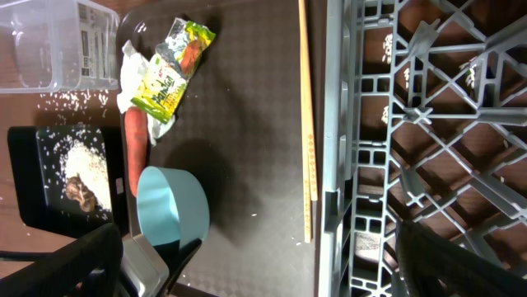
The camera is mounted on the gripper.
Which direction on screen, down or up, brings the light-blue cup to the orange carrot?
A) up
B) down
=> A)
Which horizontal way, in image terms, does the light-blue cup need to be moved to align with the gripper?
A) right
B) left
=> A)
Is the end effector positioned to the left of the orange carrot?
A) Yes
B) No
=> B)
